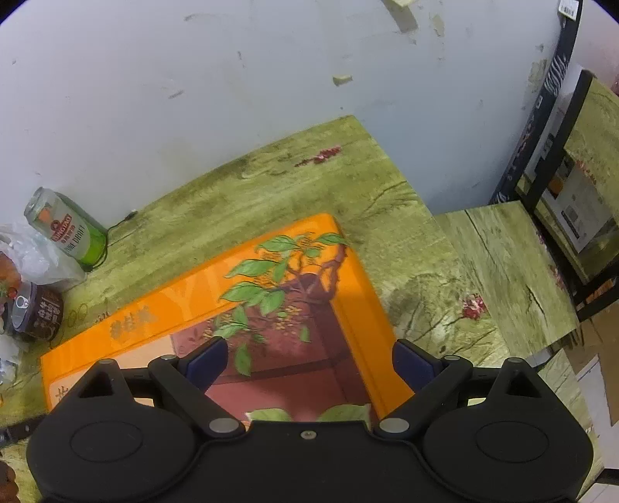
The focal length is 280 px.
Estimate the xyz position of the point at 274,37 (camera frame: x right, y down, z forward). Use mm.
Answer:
(-44, -290, 271)

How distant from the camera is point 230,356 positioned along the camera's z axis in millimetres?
199

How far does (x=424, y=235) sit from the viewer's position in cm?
29.4

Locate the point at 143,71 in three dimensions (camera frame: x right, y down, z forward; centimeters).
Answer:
(-20.5, -24.5, 24.7)

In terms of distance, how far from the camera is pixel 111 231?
1.401 feet

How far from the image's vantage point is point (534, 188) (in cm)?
55.6

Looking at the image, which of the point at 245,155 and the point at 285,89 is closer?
the point at 285,89

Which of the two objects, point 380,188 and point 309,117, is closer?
point 380,188

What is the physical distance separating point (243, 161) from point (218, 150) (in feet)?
0.14

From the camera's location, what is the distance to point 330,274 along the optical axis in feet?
0.66

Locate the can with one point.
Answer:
[67, 230]

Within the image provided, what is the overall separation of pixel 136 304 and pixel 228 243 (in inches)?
5.77

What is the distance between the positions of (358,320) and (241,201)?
0.26 meters

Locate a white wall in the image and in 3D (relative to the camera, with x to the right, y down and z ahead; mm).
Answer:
(231, 77), at (-101, -249, 304)

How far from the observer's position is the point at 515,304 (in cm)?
51.9

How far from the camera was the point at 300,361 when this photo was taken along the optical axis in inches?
7.29

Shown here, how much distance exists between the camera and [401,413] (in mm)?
60

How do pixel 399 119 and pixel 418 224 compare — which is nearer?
pixel 418 224

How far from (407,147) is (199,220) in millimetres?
400
